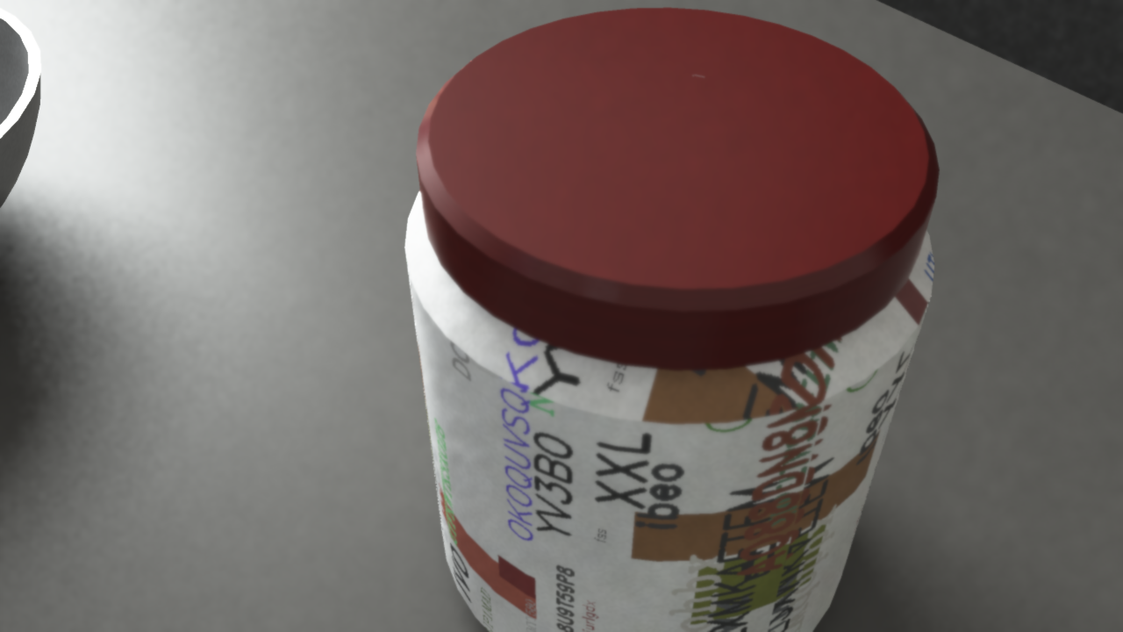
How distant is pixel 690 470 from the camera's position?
0.153 metres

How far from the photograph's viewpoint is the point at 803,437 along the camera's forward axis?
0.505 feet

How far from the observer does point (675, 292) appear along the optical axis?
0.448ft

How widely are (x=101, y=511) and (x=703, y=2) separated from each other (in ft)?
0.941

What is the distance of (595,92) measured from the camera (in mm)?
171

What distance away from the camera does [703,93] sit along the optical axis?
0.170 meters

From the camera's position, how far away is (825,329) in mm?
145

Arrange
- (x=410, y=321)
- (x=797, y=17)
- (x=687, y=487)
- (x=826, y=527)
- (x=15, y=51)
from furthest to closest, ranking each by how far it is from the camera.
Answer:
(x=797, y=17) → (x=15, y=51) → (x=410, y=321) → (x=826, y=527) → (x=687, y=487)

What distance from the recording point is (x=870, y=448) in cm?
17.3

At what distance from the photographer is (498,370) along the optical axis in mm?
153

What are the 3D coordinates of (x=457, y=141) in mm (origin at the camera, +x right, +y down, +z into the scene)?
(-16, -26, 161)

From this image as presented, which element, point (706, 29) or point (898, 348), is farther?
point (706, 29)

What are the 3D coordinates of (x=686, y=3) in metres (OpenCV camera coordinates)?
(0.048, -0.121, 0.412)

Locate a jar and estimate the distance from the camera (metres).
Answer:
(663,317), 0.138 metres

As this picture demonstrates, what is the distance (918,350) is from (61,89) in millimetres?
292

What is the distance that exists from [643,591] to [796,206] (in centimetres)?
6.8

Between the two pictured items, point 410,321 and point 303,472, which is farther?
point 410,321

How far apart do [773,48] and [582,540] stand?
0.088 meters
